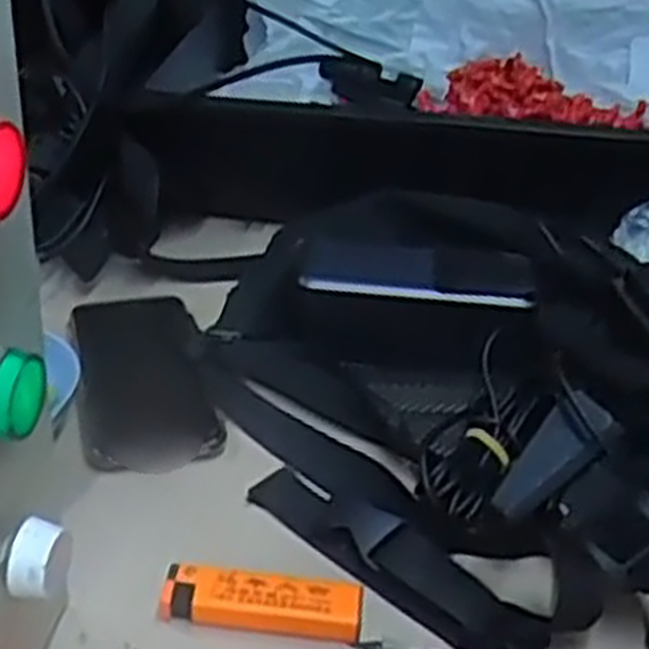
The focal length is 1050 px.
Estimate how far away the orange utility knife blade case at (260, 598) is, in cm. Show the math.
Opposite edges: (161, 591), (361, 616)
Actual span: about 8.3 cm
Span in the image = sqrt((361 - 161)^2 + (616 - 591)^2) = 202 px
Depth = focal length * actual span / span in the image = 1050 * 8.3 / 202 = 43.1 cm
